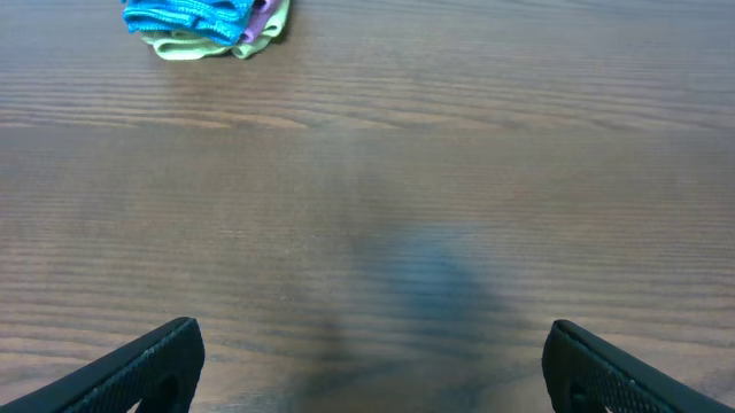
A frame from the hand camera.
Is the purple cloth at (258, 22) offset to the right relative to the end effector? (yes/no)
No.
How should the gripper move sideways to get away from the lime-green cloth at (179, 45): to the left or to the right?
Right.
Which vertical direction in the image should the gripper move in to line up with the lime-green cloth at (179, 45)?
Up.
